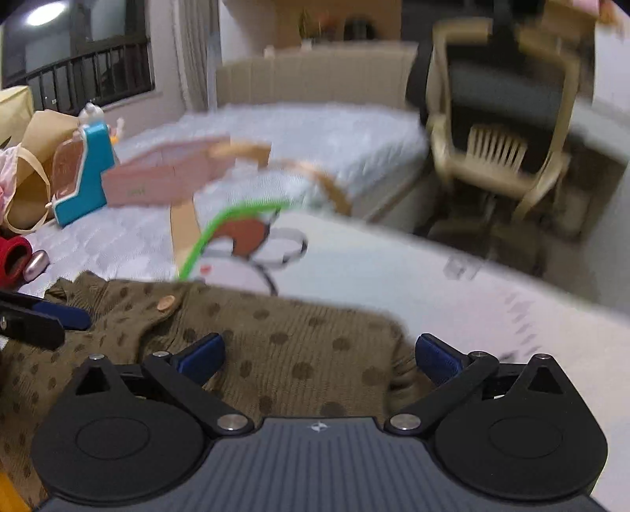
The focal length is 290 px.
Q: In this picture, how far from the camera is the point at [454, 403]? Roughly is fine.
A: 6 cm
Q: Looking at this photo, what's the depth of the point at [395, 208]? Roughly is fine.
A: 84 cm
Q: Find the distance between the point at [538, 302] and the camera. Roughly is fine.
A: 20 cm
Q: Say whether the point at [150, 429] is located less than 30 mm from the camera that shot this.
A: No
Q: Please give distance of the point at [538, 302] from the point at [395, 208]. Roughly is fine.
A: 68 cm
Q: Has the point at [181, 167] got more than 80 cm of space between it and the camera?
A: No
